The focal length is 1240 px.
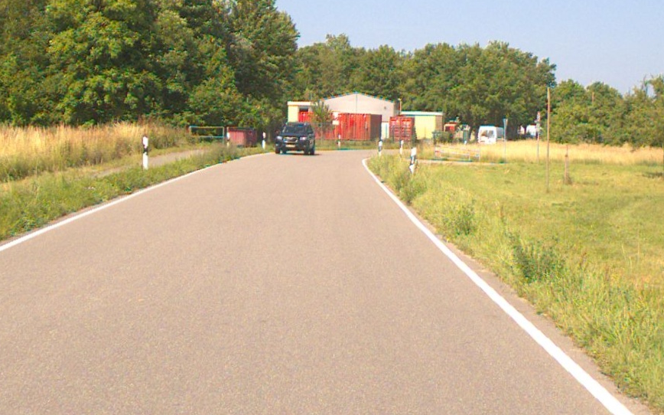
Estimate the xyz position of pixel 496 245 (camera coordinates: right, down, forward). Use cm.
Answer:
(195, 43, 1463)

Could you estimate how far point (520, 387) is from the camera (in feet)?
24.3

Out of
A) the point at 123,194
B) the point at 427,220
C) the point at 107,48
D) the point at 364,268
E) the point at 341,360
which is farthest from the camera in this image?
the point at 107,48

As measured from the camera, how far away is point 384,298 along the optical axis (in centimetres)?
1117

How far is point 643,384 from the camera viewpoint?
747 cm

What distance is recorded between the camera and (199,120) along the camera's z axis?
7628 cm

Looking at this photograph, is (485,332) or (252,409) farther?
(485,332)

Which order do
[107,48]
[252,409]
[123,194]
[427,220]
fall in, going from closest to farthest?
[252,409] < [427,220] < [123,194] < [107,48]

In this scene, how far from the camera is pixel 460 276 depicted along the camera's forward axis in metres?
13.2

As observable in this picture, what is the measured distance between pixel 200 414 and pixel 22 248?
9392 mm

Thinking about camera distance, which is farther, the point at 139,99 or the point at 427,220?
the point at 139,99

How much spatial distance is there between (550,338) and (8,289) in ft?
17.1

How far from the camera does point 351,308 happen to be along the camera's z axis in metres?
10.6

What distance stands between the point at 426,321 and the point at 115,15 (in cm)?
6836

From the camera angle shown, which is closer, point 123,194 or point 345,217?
point 345,217

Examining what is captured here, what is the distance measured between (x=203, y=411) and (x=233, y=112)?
7210cm

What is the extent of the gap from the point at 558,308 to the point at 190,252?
595cm

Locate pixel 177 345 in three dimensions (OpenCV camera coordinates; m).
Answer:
(-1.08, 0.91, 8.70)

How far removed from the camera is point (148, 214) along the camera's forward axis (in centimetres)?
2144

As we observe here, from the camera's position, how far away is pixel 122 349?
853 centimetres

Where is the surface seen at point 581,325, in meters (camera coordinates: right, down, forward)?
(1.89, 0.85, 9.38)

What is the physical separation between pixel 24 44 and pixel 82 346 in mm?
72150

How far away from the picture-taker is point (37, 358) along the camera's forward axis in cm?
817
